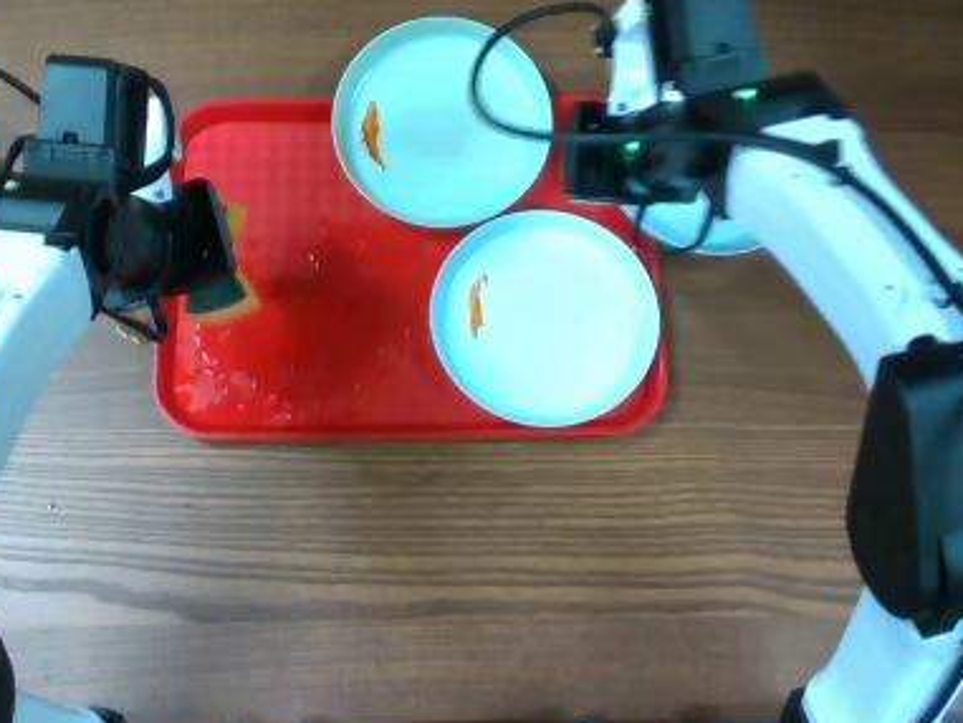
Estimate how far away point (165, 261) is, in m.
0.719
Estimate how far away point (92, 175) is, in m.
0.631
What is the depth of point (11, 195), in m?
0.576
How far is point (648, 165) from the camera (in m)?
0.759
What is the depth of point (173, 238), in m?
0.724
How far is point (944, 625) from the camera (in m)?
0.514
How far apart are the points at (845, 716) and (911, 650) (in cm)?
11.5
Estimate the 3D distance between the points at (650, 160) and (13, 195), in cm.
40.1
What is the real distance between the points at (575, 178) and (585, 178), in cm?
0.8
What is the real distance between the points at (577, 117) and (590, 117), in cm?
1.0
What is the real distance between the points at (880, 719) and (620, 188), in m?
0.375
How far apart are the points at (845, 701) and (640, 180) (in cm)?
35.0
